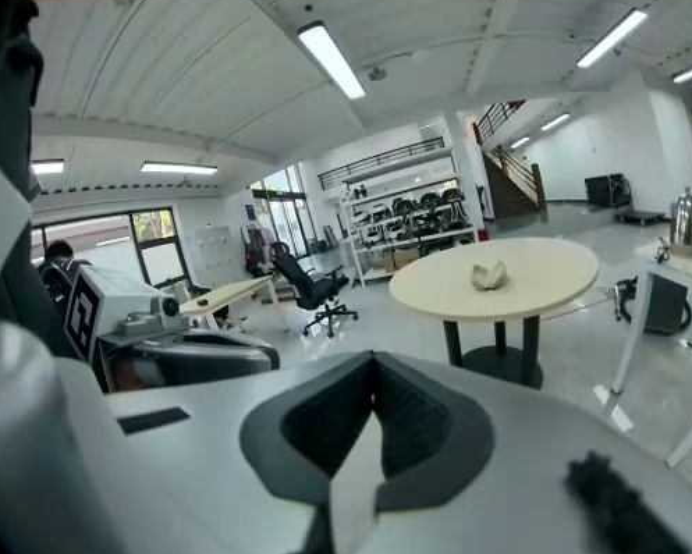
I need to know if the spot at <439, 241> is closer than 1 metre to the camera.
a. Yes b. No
b.
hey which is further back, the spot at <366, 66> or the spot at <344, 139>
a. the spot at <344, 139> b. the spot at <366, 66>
a.
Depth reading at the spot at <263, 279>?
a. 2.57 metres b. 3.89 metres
a.
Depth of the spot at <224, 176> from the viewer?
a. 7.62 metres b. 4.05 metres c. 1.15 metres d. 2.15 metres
b.
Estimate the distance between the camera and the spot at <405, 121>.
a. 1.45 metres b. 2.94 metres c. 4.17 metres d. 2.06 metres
b.
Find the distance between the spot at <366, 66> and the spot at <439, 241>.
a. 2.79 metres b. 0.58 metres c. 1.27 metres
a.
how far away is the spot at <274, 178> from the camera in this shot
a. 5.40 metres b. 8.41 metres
a.
